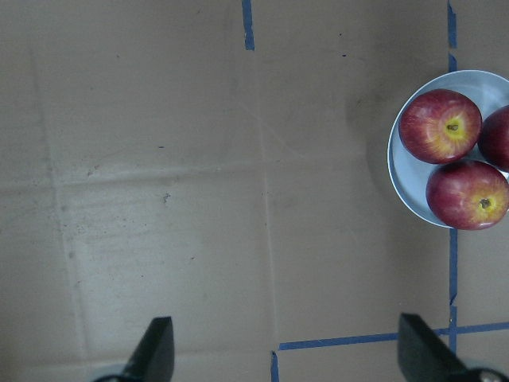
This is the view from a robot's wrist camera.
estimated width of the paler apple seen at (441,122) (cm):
8
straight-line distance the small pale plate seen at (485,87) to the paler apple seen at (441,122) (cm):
11
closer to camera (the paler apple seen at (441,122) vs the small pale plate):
paler apple
